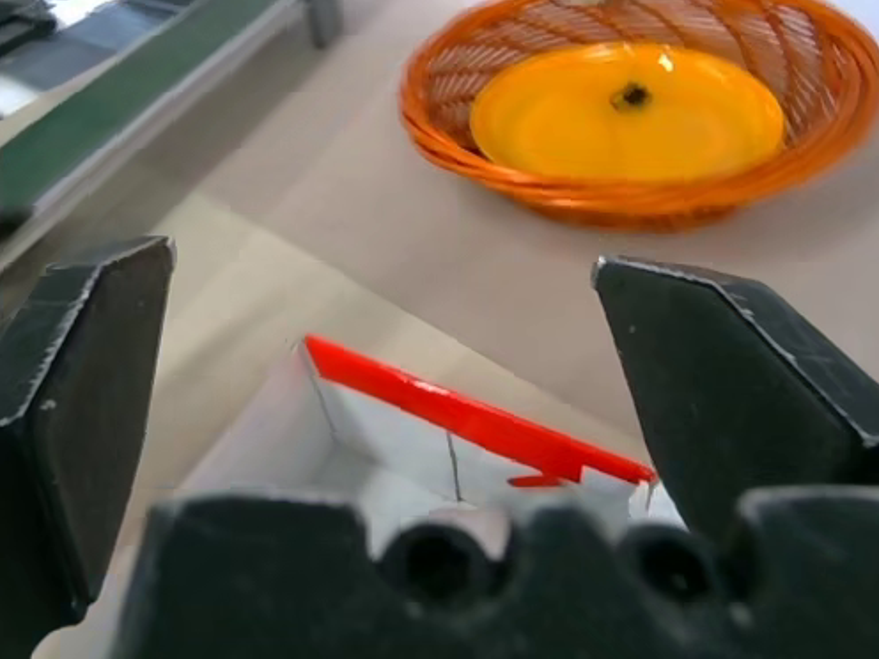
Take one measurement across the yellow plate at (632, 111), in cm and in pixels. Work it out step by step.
Real size ~ 18.4 cm
Opposite edges: (474, 106), (782, 117)
Size in the image = sqrt((782 - 474)**2 + (117 - 106)**2) = 308 px
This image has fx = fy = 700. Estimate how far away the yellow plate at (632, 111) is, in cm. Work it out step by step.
Distance from the camera = focal length * real size / size in the image = 700 * 18.4 / 308 = 41.8 cm
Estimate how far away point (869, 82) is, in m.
0.37
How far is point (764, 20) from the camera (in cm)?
41.9
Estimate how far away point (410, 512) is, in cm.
29.8
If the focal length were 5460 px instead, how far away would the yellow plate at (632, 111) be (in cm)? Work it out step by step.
Distance from the camera = focal length * real size / size in the image = 5460 * 18.4 / 308 = 326.2 cm
